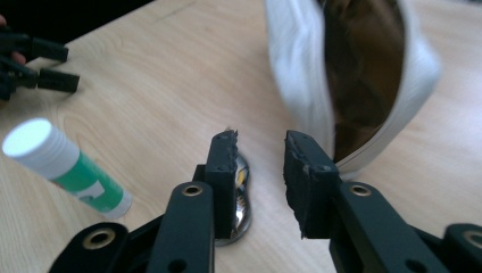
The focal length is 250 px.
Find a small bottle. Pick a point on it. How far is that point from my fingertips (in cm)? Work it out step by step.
Where the fingertips would meet: at (259, 150), depth ≈ 11.2 cm
Small bottle: at (38, 145), depth ≈ 12.6 cm
Ahead = object depth - fingertip depth = 12.6 - 11.2 = 1.4 cm
Right of the fingertips ≈ -11.3 cm
Down from the fingertips ≈ -0.2 cm
Total distance = √(ahead² + right² + down²) = √(1.4² + (-11.3)² + (-0.2)²) = 11.4 cm
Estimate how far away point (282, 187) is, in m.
0.200
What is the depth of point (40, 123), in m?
0.135
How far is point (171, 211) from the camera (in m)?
0.062
